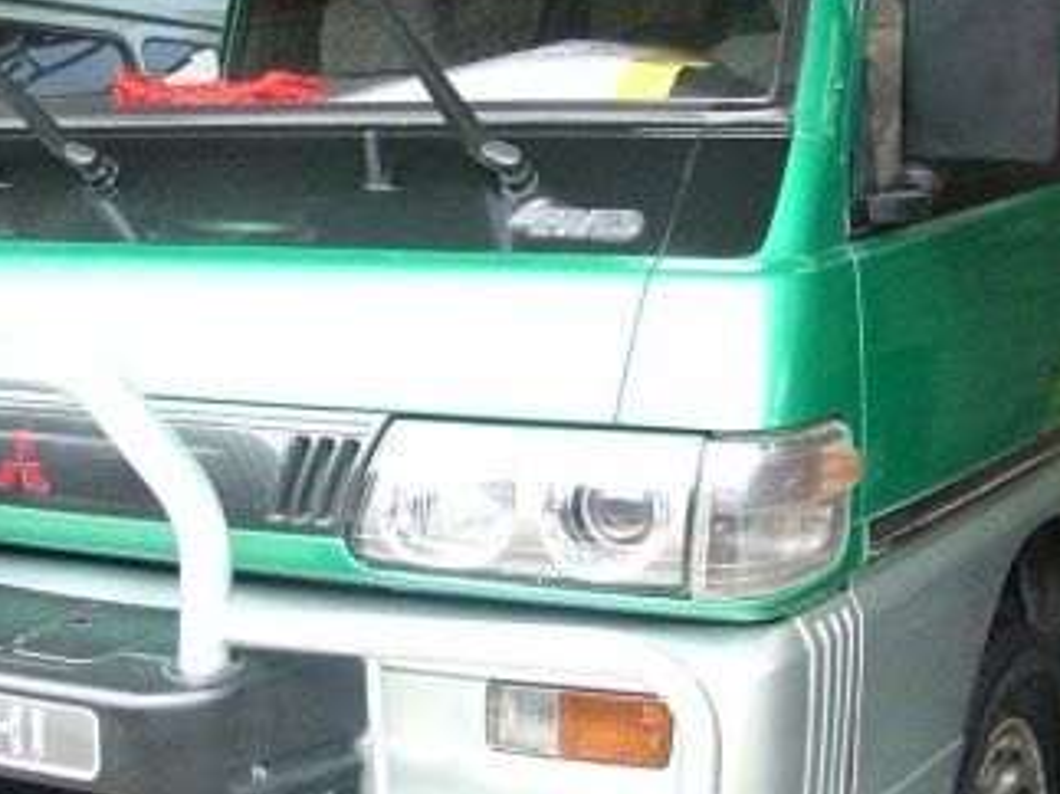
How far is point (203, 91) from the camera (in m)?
2.930
